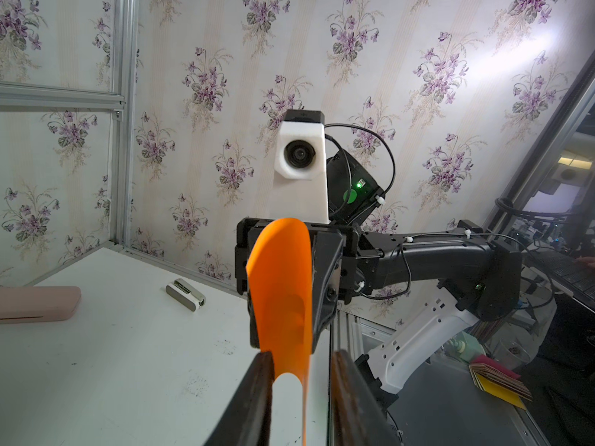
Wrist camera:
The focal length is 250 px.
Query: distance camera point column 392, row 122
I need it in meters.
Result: 0.628 m.
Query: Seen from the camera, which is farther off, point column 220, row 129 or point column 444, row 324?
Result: Point column 220, row 129.
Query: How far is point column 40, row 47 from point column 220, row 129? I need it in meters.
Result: 0.358 m.
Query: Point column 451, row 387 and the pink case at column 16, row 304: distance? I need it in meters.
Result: 1.030 m.
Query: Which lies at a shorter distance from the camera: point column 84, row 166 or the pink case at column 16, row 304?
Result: The pink case at column 16, row 304.
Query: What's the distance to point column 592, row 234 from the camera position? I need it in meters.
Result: 0.494 m.
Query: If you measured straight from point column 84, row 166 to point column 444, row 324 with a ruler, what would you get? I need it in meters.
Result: 0.874 m.
